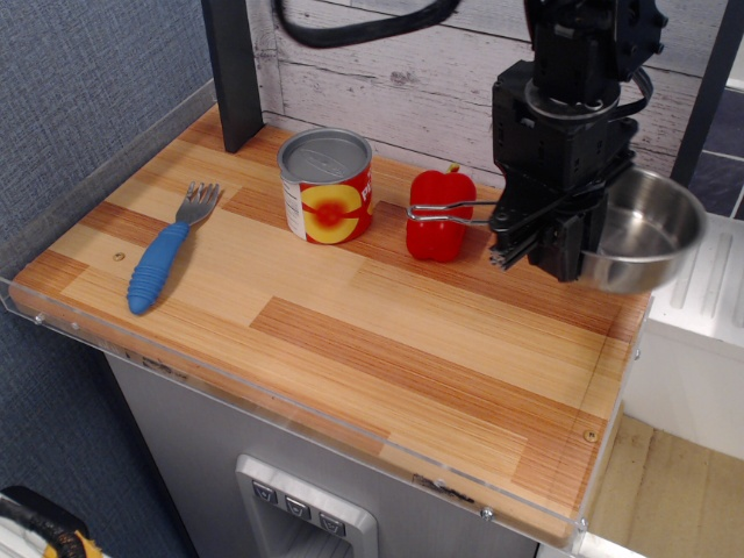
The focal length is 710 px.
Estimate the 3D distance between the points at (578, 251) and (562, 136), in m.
0.092
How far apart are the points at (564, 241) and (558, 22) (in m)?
0.108
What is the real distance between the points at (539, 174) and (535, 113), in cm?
3.4
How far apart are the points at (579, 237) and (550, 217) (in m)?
0.045
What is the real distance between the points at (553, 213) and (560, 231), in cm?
1.0
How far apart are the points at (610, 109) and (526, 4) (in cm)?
5.8
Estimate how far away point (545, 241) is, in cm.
35.7
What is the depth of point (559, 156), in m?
0.323
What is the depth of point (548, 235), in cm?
35.3
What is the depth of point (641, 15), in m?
0.279
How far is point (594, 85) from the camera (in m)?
0.295
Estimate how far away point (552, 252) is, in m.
0.373
